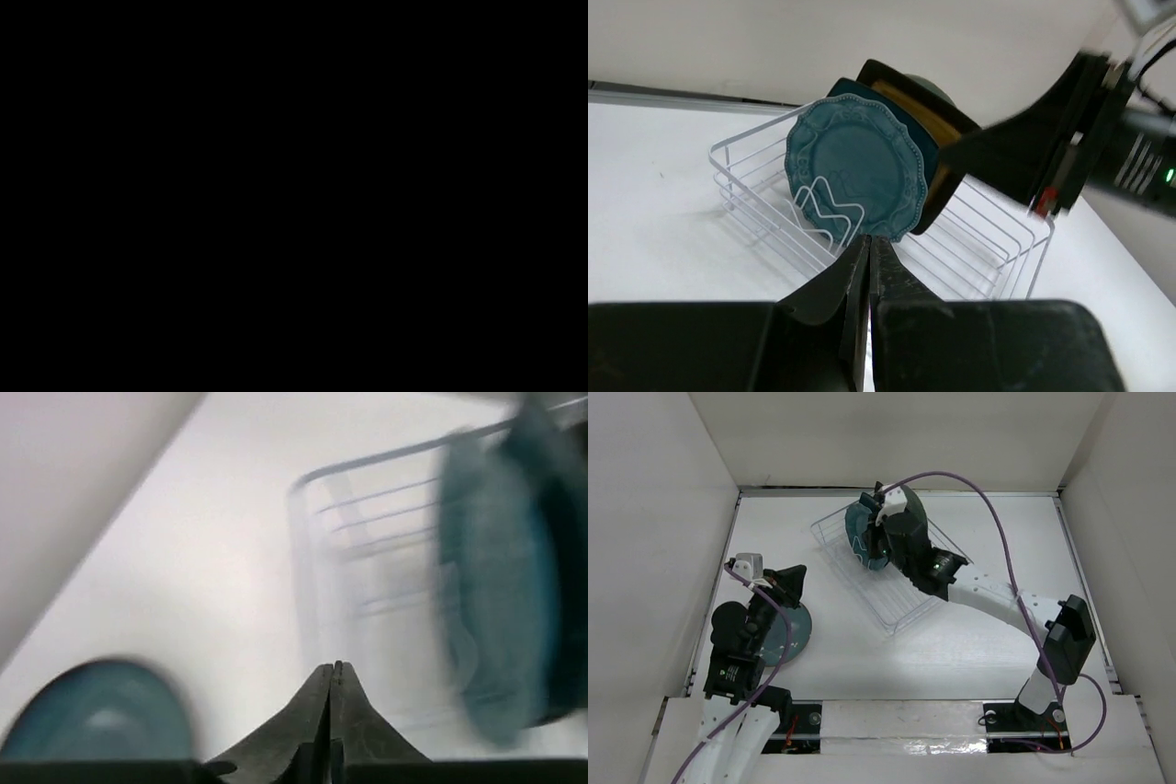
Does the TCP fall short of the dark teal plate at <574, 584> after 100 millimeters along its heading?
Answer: no
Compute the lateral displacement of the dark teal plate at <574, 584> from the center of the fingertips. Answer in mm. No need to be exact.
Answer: About 108 millimeters to the right, I think.
